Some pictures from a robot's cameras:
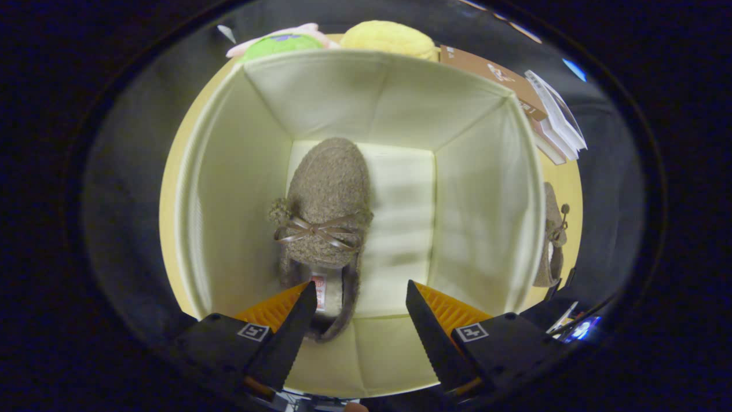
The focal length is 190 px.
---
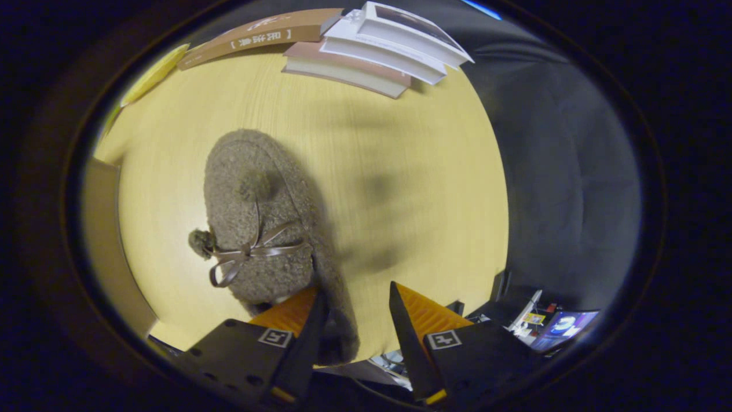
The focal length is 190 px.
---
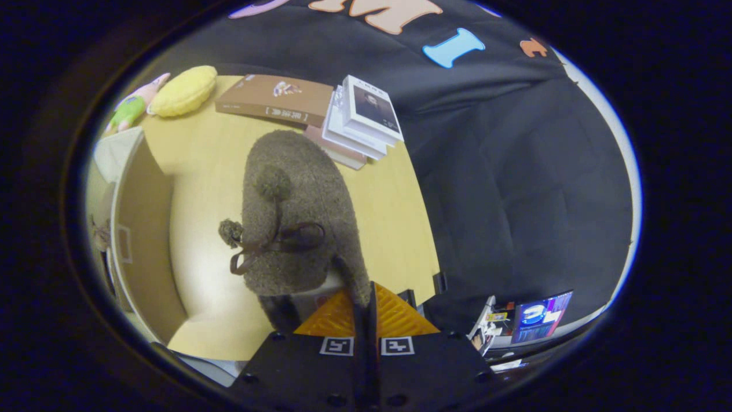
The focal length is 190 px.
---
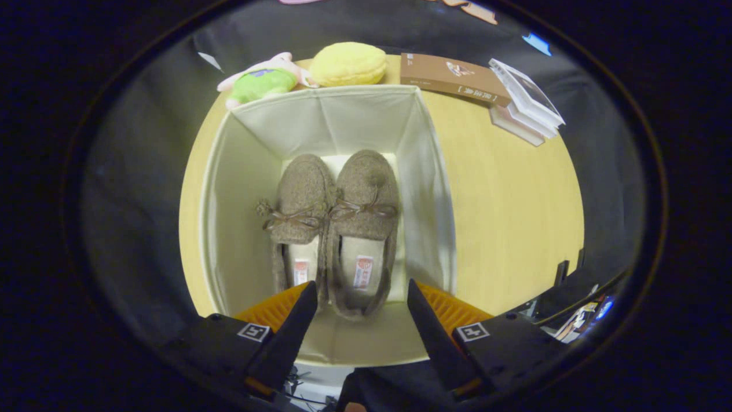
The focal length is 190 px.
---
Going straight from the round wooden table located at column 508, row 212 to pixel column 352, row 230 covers 31 cm.
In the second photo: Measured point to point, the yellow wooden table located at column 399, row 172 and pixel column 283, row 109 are 16 cm apart.
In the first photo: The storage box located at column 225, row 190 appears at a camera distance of 10 cm.
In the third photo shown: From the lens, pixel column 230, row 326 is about 18 cm away.
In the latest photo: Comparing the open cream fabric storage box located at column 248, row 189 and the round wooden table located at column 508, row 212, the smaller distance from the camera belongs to the open cream fabric storage box.
